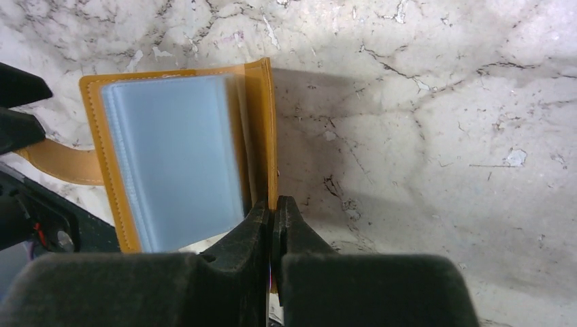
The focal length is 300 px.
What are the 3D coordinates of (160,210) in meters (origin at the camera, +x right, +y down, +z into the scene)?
(-0.063, 0.021, 0.142)

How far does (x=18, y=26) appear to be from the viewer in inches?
10.58

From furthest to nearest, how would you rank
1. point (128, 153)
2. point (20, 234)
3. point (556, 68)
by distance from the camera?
point (20, 234) > point (128, 153) > point (556, 68)

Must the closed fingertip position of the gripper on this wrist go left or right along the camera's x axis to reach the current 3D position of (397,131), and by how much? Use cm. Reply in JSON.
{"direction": "right", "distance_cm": 5.8}

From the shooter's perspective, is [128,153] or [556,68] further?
[128,153]

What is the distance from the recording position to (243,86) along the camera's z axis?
0.152 metres

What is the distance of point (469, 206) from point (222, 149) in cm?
12.0

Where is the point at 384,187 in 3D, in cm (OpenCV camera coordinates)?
(4.9, 1.1, 15.3)

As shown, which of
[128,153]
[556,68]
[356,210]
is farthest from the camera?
[356,210]

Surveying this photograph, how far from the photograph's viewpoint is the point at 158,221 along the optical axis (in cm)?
14.4

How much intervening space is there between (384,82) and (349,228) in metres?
0.082

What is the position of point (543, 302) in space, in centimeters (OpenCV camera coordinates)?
(11.6, 6.2, 13.4)

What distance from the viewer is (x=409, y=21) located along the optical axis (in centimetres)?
12.6

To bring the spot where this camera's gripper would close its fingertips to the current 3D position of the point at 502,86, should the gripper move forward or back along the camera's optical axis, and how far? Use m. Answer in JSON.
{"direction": "back", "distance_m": 0.032}

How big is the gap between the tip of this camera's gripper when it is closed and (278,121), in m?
0.049

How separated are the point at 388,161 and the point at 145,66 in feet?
0.580

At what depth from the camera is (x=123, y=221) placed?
161 millimetres

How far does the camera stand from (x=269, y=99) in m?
0.124

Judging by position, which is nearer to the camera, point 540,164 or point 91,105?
point 540,164

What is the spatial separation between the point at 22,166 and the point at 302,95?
0.392 meters

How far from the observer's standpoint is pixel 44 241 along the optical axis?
369 millimetres

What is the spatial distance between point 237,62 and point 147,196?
0.089m

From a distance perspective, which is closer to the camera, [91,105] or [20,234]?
[91,105]

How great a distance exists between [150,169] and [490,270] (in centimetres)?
16.9

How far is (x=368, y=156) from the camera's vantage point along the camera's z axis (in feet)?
0.499

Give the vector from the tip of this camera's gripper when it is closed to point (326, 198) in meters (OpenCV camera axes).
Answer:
(0.027, 0.001, 0.022)

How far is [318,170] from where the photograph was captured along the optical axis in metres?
0.168
